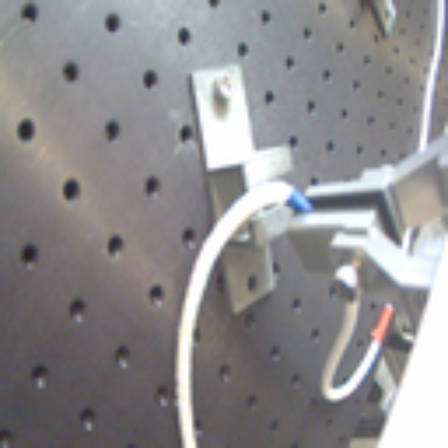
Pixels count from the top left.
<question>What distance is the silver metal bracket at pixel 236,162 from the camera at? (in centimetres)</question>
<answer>I'd estimate 14.8 cm.</answer>
